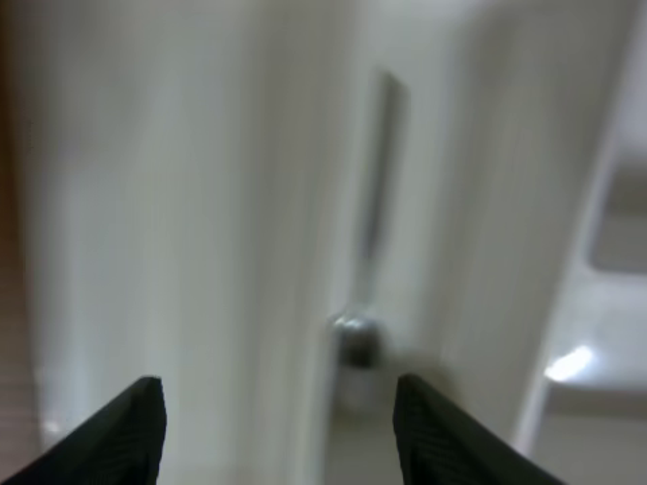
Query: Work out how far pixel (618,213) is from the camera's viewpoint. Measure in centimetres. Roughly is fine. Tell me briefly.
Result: Looking through the camera, pixel (618,213) is about 19 cm away.
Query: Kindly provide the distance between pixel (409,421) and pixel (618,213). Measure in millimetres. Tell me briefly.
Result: The 3D distance between pixel (409,421) and pixel (618,213) comes to 151 mm.
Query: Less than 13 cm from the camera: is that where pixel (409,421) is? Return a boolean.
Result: true
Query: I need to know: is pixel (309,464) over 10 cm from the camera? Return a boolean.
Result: true
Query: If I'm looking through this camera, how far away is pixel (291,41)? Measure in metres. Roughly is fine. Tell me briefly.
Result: Pixel (291,41) appears at a camera distance of 0.16 m.
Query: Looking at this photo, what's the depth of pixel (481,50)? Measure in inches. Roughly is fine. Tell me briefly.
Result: Along the camera's viewing axis, pixel (481,50) is 7 in out.
